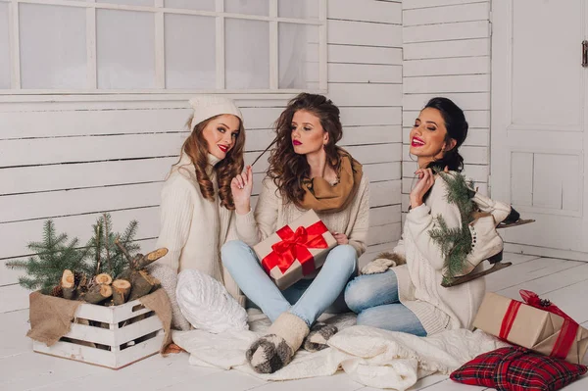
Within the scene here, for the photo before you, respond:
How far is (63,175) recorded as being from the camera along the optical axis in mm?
3873

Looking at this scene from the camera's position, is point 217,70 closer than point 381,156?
Yes

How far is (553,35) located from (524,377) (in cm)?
266

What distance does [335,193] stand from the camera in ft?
11.0

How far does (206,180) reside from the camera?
3336mm

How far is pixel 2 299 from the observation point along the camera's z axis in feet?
12.3

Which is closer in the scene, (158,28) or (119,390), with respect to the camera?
(119,390)

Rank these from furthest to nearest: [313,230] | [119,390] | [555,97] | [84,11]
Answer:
[555,97]
[84,11]
[313,230]
[119,390]

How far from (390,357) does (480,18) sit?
2.83 meters

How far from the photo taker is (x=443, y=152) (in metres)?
3.23

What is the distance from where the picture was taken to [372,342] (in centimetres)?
280

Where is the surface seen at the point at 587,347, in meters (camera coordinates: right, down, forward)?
(1.02, 0.53, 2.97)

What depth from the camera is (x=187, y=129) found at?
169 inches

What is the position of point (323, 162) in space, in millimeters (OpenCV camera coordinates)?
(121, -135, 3469)

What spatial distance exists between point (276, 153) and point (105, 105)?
984mm

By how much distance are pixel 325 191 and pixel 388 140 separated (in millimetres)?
2061

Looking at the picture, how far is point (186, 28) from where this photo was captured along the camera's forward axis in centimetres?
425

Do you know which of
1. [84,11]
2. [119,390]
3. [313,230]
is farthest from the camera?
[84,11]

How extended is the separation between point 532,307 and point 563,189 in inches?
85.5

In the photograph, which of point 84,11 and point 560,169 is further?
point 560,169

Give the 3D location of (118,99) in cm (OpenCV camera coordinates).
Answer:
(-82, -45, 399)

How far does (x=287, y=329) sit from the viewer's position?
2938 millimetres

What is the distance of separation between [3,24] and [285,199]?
1429 mm
